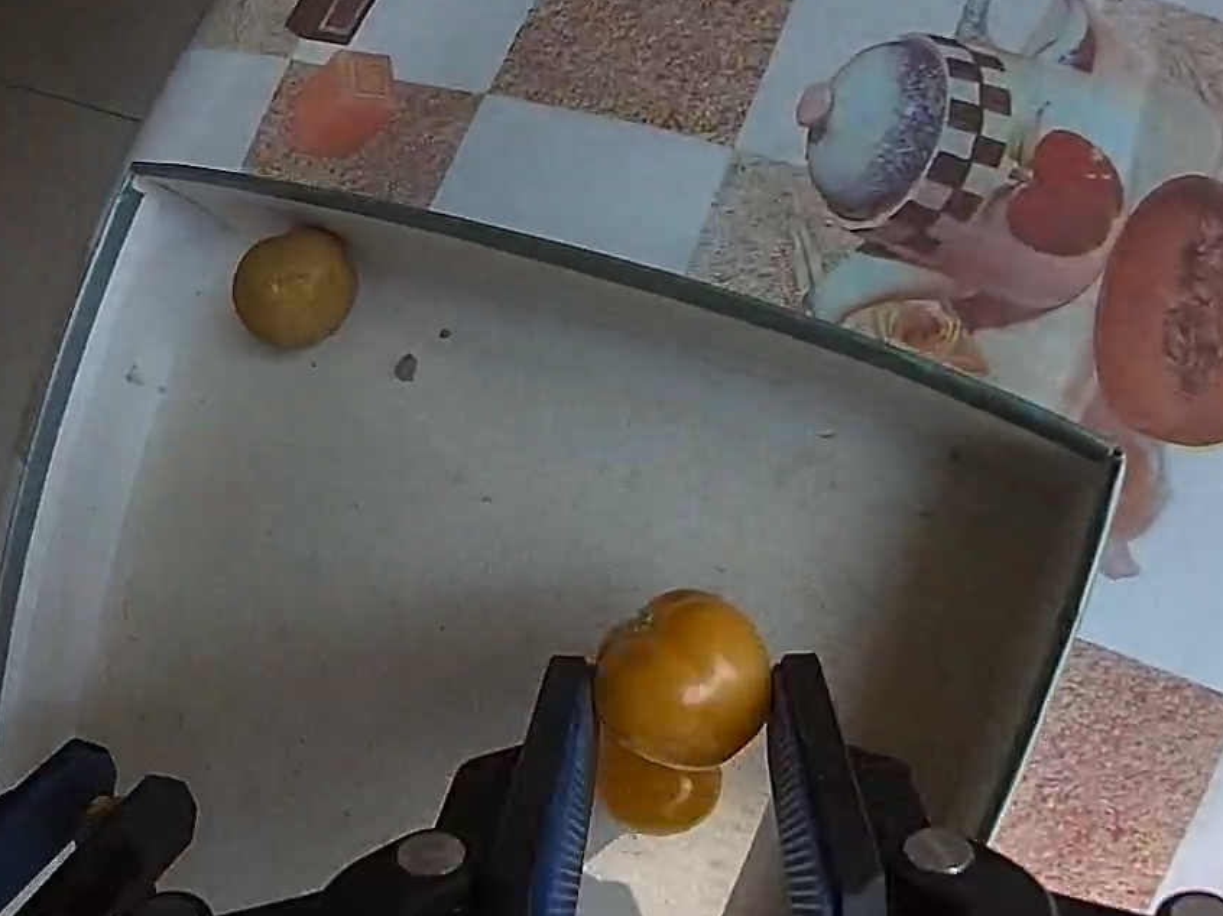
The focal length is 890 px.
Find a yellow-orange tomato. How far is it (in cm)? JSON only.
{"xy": [680, 672], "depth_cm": 11.1}
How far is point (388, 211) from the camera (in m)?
0.152
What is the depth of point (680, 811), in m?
0.141
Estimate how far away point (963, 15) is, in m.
0.161
